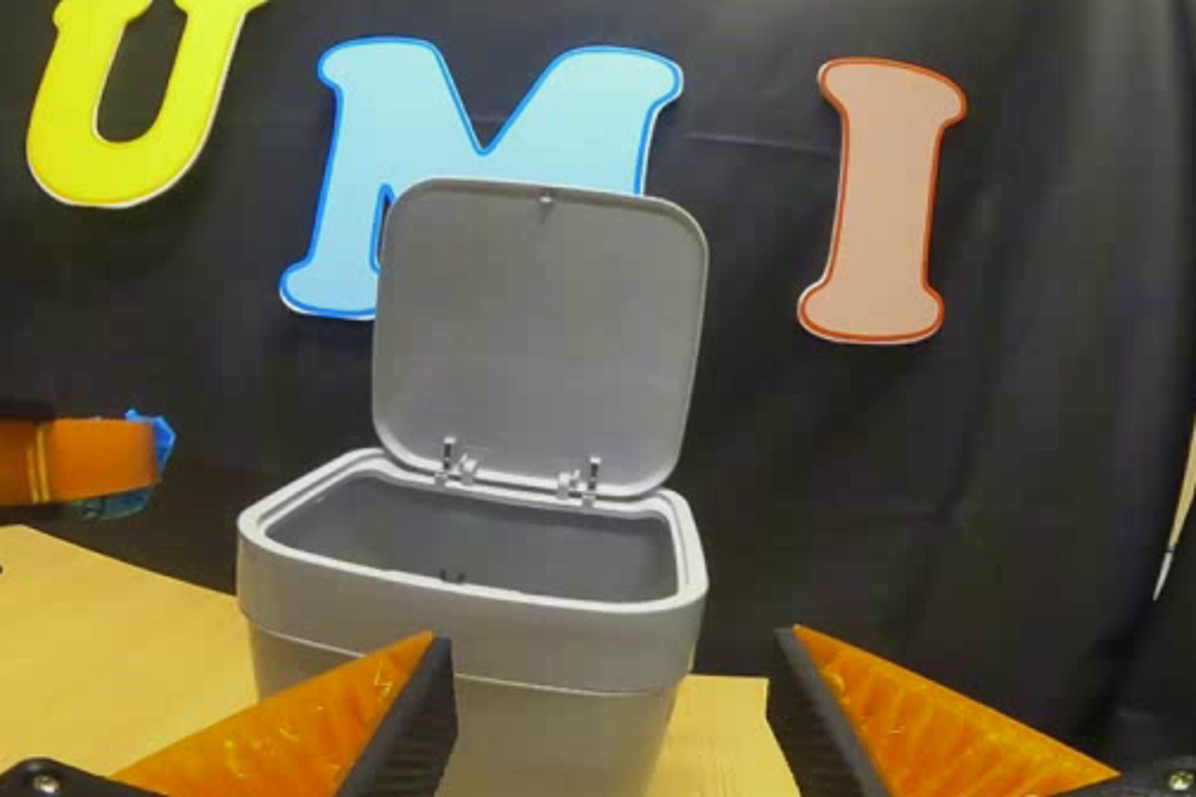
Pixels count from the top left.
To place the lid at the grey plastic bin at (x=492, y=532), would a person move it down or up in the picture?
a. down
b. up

a. down

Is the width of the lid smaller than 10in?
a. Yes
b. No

a. Yes

